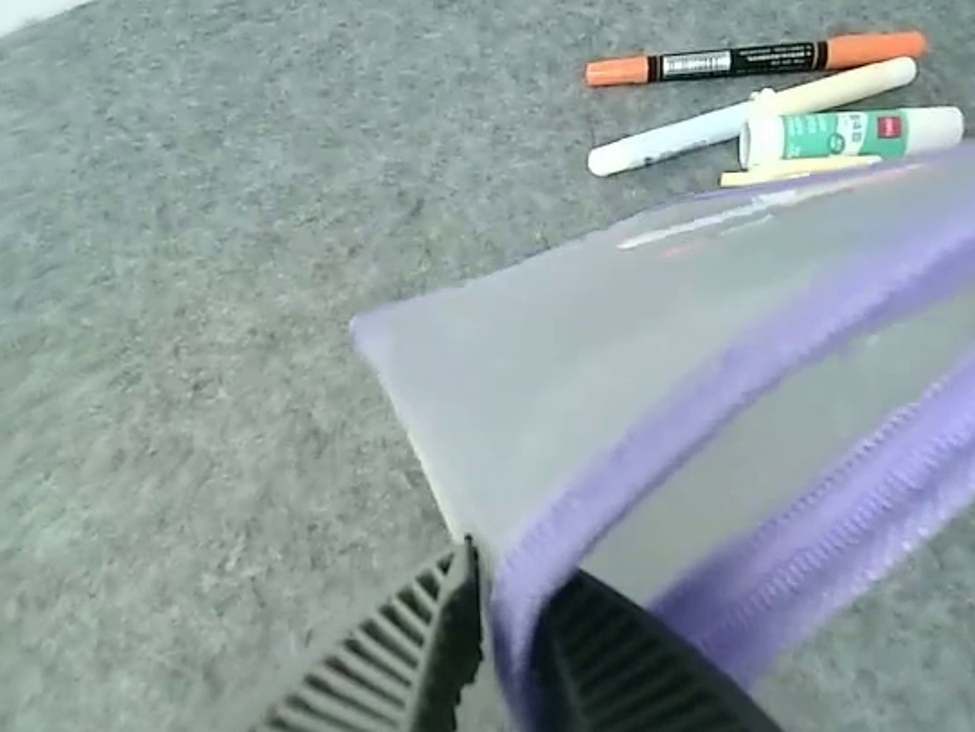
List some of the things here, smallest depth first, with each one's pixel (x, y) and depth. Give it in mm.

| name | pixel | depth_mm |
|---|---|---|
| yellow stick | [783, 169] | 320 |
| glue stick | [765, 139] | 324 |
| white marker pen | [634, 151] | 330 |
| orange black marker | [849, 51] | 343 |

